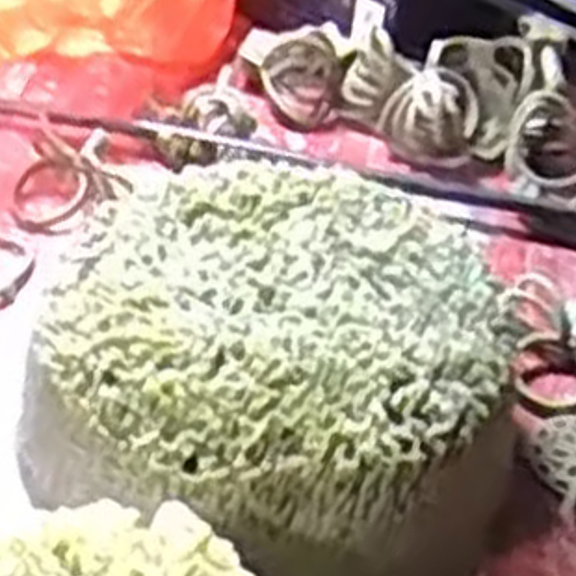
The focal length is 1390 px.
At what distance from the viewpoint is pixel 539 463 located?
1.076ft

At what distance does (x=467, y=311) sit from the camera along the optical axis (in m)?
0.30

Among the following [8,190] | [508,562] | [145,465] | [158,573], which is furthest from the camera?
[8,190]

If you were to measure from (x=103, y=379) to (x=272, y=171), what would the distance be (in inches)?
3.04

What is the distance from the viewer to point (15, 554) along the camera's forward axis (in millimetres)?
242

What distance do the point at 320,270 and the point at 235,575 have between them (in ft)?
0.26

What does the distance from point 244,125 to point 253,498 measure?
0.562ft

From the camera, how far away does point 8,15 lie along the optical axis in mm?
374

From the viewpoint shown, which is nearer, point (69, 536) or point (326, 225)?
point (69, 536)

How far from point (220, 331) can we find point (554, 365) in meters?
0.10

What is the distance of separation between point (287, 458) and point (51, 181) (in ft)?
0.51

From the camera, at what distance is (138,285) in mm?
300

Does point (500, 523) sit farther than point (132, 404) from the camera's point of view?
Yes

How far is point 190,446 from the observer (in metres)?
0.27

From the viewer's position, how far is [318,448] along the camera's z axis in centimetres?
26.9

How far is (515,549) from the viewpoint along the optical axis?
30.8cm

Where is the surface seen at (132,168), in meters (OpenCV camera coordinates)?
(-0.045, -0.035, 0.404)

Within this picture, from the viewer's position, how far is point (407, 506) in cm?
27.9

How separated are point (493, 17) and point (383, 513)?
23.1 centimetres

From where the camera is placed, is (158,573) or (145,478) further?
(145,478)

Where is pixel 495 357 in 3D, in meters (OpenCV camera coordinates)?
(0.043, 0.015, 0.294)

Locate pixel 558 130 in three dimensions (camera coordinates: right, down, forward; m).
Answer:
(0.078, -0.045, 0.407)

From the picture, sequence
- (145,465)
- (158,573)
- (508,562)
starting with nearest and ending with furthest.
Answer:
(158,573)
(145,465)
(508,562)
